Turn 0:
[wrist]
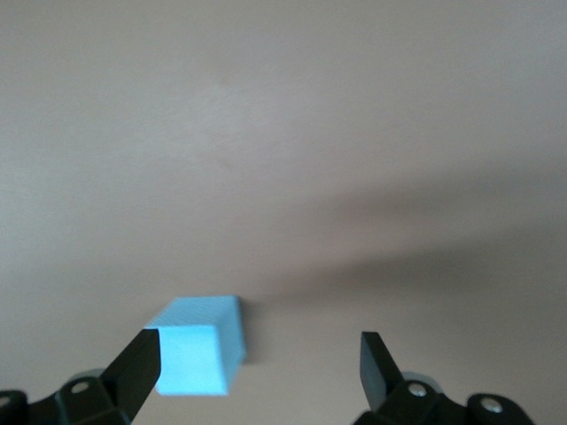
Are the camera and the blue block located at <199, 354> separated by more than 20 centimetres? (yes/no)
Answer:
yes
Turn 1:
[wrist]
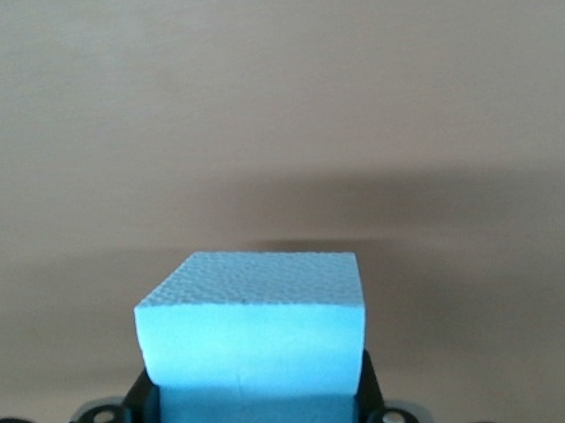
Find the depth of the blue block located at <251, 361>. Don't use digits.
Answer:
fourteen centimetres
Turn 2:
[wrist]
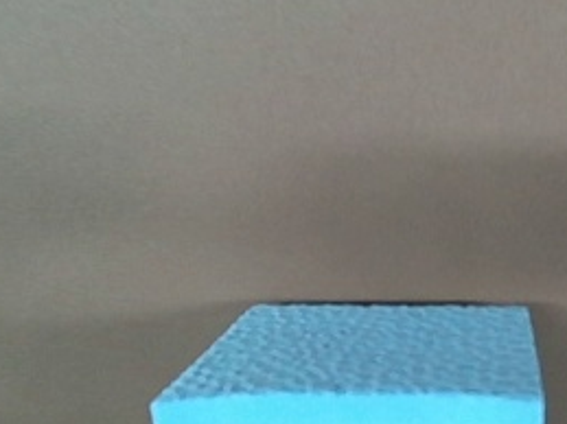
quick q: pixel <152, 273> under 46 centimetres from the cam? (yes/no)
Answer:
yes
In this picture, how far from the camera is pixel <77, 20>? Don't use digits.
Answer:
nineteen centimetres
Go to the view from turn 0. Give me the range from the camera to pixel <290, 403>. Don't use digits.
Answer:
thirty-three centimetres
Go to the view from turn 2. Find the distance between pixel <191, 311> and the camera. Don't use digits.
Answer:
twenty centimetres
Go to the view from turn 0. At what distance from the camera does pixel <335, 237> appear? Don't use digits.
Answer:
thirty centimetres
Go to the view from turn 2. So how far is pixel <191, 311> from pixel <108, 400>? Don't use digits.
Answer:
three centimetres
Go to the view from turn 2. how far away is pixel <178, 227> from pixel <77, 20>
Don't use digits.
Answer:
five centimetres
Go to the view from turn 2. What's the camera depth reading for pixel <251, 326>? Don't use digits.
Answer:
seventeen centimetres
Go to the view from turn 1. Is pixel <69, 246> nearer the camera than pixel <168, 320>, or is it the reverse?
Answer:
pixel <168, 320>
